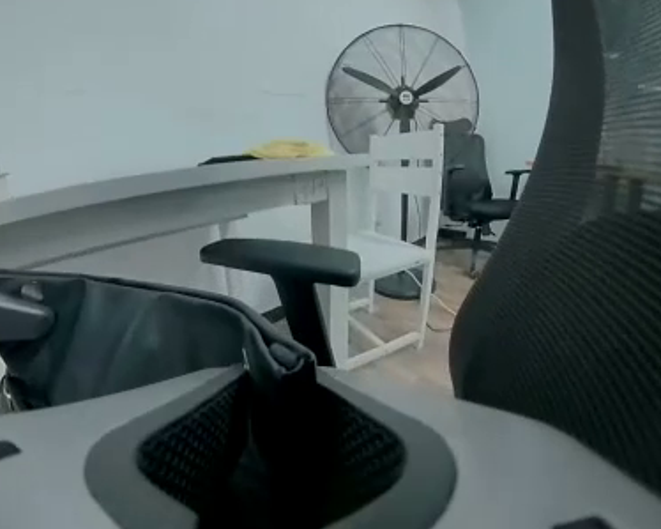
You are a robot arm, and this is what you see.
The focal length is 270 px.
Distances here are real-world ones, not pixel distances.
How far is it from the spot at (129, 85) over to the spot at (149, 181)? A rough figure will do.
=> Roughly 78 cm.
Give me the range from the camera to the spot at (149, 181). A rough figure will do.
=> I'd estimate 24 cm.
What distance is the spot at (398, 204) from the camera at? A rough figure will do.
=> It's about 195 cm away.
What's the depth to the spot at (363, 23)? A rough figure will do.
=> Maybe 134 cm.
